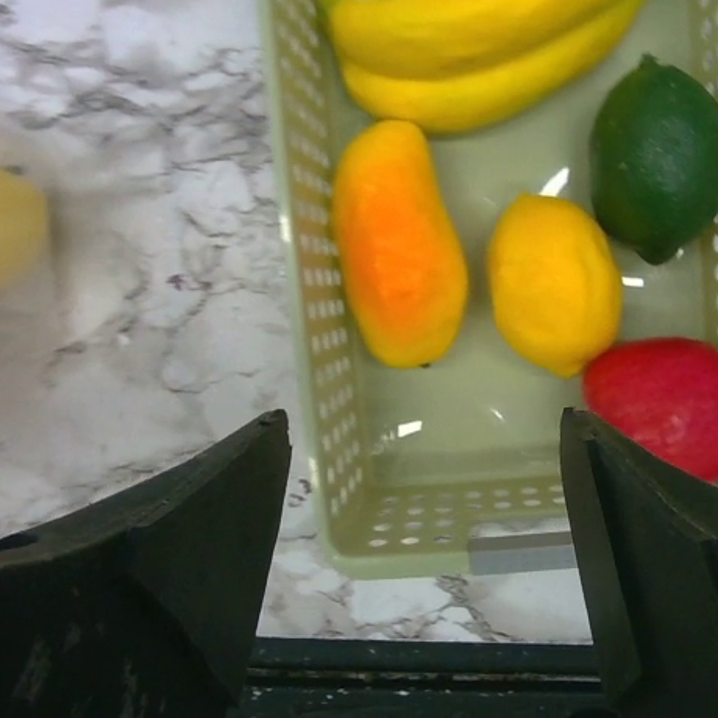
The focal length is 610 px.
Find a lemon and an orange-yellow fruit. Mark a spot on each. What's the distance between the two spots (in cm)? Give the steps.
Lemon: at (554, 281), depth ≈ 27.3 cm
Orange-yellow fruit: at (397, 242), depth ≈ 28.0 cm
Gap in the image plane ≈ 7.3 cm
Depth gap = 28.0 - 27.3 = 0.7 cm
Distance = √(gap in the image plane² + depth gap²) = √(7.3² + 0.7²) = 7.3 cm
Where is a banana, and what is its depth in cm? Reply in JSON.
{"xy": [478, 39], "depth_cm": 26.1}
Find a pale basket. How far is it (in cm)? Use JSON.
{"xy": [417, 548], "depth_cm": 27.0}
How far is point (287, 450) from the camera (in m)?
0.152
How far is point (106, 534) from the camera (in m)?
0.077
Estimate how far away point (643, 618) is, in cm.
8.9
